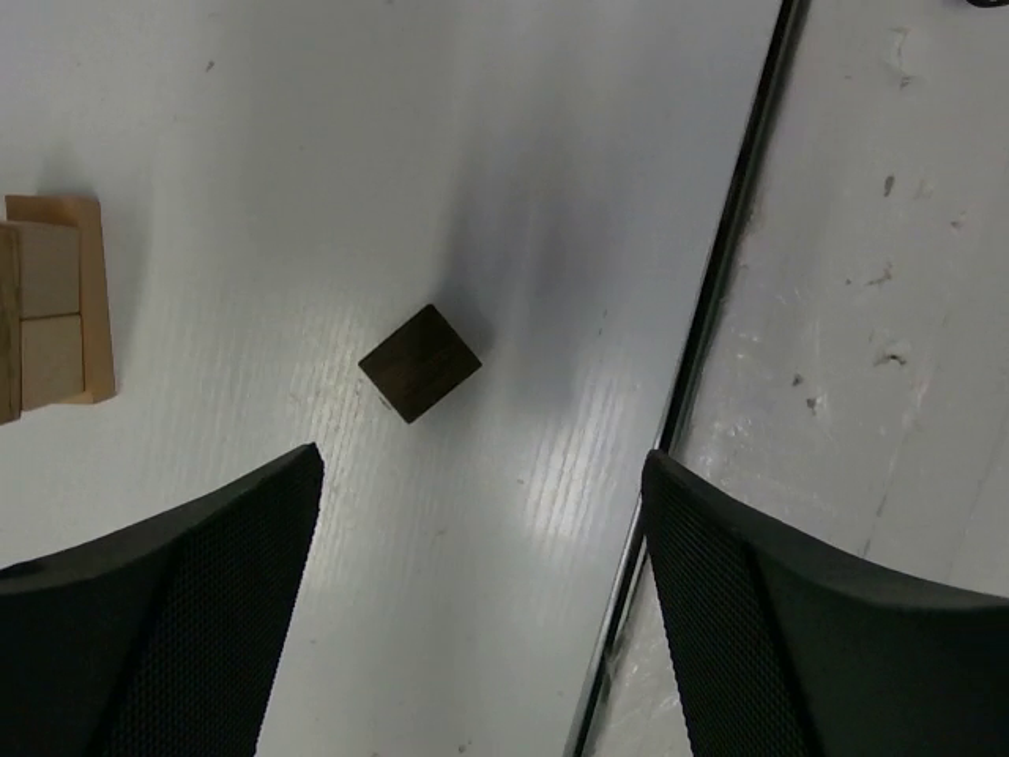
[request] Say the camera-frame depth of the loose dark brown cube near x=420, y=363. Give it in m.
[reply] roughly 0.224m
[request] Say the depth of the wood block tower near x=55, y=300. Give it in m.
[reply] roughly 0.206m
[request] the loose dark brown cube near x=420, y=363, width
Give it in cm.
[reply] roughly 3.5cm
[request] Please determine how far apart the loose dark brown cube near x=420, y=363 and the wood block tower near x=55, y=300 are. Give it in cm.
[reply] roughly 12.4cm
